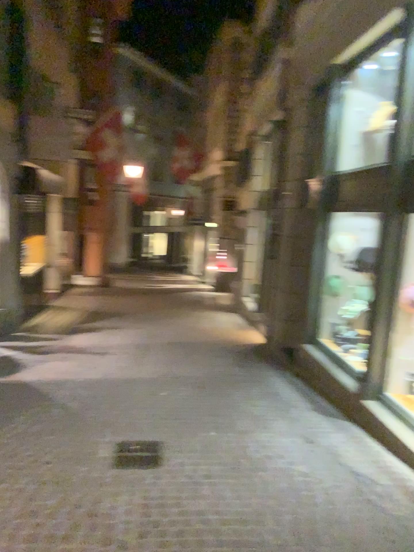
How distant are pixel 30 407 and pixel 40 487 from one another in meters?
1.54

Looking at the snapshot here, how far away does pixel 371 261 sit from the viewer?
466 centimetres

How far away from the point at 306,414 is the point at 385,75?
3.54 meters

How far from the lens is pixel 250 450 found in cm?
386

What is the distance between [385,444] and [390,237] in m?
1.88

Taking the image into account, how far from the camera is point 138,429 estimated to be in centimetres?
420

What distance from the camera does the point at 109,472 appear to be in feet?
11.1

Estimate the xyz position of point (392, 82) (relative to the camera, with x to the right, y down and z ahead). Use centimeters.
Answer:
(179, -181, 439)

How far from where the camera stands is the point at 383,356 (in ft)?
15.2

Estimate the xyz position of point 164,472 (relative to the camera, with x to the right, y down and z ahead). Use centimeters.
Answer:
(-32, 152, 343)

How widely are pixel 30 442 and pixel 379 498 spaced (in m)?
2.73

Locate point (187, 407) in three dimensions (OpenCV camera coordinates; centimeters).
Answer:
(-19, 144, 480)

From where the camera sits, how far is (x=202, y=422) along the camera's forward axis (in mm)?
4441

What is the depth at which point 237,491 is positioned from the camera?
3.19 meters

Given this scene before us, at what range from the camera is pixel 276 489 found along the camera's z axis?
3.24m

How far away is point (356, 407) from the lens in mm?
4578
